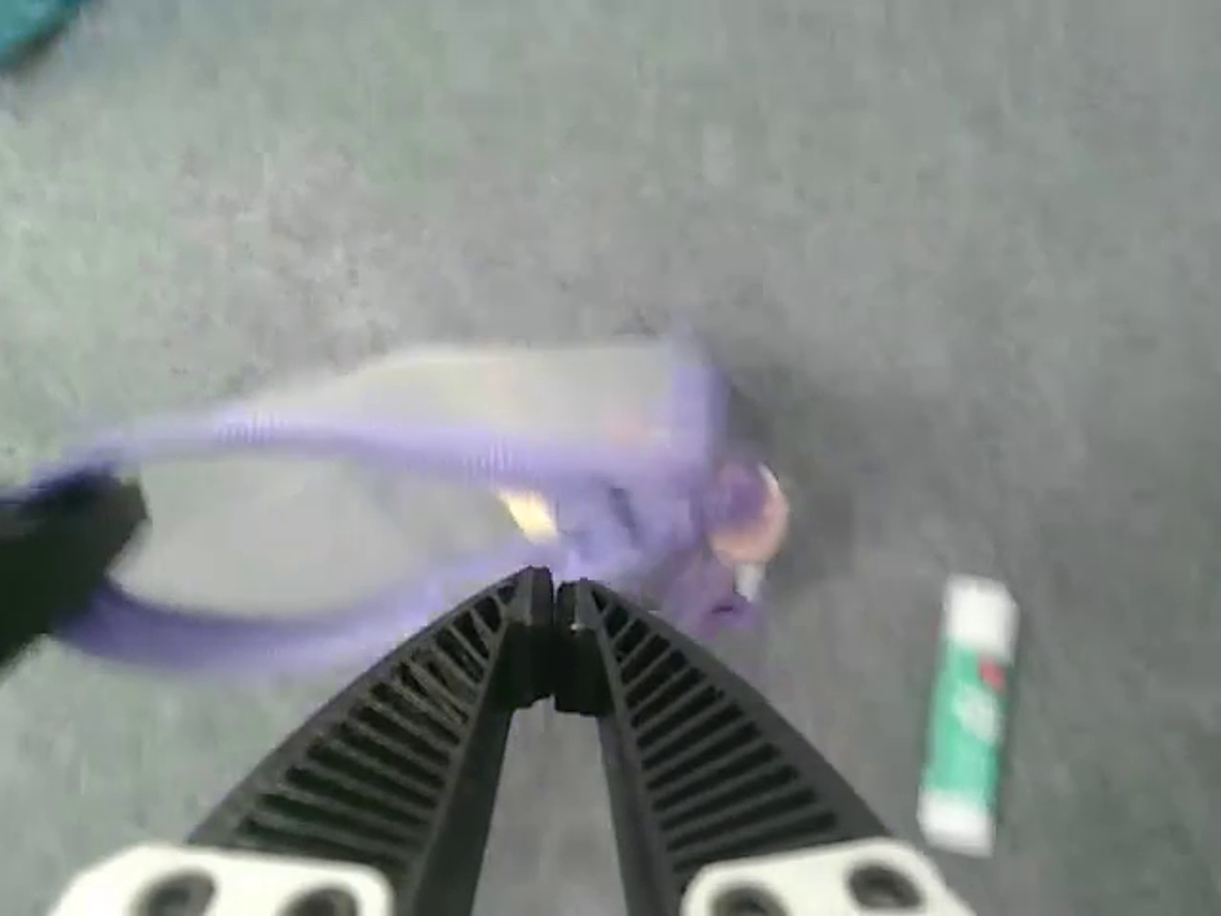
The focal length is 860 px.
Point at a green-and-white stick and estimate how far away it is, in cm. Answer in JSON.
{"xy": [964, 714], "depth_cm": 28.6}
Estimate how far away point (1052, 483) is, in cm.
31.0
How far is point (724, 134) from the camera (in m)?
0.40
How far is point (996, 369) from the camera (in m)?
0.33
